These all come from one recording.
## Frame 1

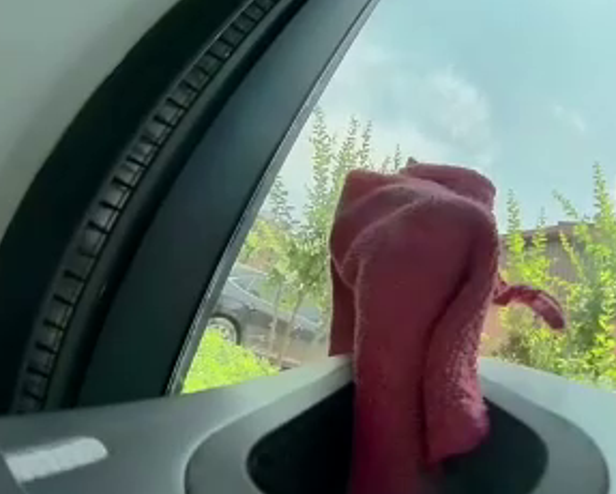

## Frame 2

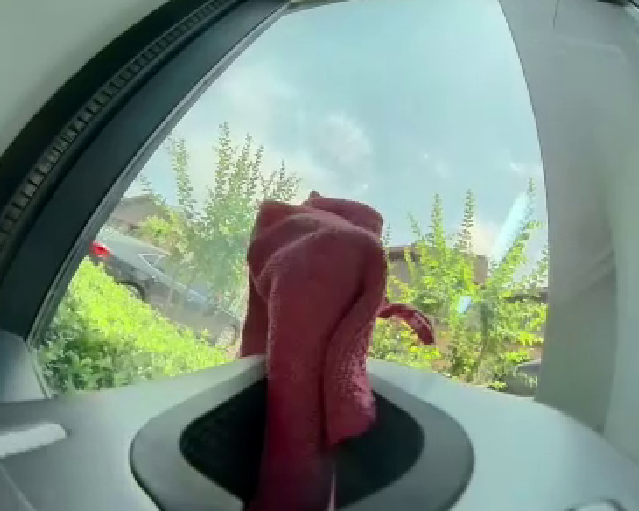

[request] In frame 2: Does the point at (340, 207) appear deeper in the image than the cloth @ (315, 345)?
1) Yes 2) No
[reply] 1
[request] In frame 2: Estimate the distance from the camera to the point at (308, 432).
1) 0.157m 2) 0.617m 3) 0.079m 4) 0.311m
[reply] 3
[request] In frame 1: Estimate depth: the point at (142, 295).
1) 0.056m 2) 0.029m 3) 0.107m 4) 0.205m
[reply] 4
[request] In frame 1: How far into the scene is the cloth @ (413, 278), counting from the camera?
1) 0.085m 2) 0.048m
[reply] 1
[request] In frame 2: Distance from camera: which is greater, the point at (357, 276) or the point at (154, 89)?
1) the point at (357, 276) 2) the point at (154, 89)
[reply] 2
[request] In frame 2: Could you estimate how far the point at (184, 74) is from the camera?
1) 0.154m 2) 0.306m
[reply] 2
